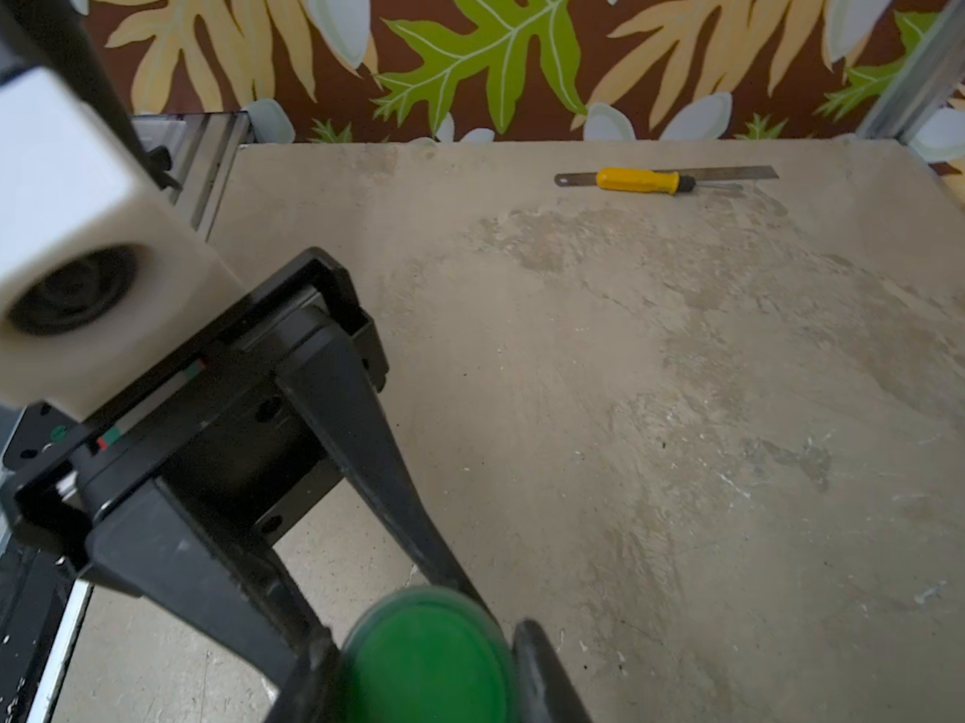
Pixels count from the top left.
Distance from the claw tips to the green lid is estimated at 1.4 centimeters.
